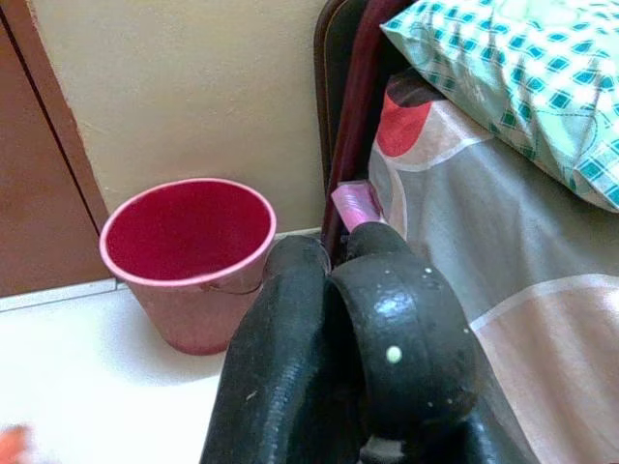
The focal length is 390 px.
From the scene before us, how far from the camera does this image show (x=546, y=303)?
375mm

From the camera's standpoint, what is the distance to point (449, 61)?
474mm

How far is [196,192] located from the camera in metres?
0.80

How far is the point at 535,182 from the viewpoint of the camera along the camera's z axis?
39.9 centimetres

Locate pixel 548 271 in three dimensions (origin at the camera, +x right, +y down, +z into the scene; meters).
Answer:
(0.225, 0.047, 0.372)

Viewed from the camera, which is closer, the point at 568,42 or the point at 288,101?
the point at 568,42

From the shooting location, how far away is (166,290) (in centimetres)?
62.6

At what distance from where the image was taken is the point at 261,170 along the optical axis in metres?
0.84

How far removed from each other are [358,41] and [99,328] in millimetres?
773

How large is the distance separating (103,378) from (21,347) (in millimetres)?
190

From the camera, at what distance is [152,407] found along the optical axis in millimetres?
747

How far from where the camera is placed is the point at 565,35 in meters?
0.39

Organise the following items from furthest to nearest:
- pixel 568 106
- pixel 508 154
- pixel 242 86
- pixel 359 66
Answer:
pixel 242 86 > pixel 359 66 > pixel 508 154 > pixel 568 106

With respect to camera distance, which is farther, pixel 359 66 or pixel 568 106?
pixel 359 66

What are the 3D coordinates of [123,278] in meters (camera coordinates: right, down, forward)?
(-0.303, 0.092, 0.638)

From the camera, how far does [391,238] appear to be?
0.316 feet

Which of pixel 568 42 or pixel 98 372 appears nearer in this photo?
pixel 568 42

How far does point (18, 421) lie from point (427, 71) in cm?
89.9

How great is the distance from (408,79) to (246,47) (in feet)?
0.91

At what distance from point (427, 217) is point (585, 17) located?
10.44 inches

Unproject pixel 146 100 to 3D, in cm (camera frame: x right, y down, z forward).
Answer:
(-27.9, -20.8, 67.5)

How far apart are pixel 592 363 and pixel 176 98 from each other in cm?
67.9

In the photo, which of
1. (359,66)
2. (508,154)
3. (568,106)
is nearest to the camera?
(568,106)
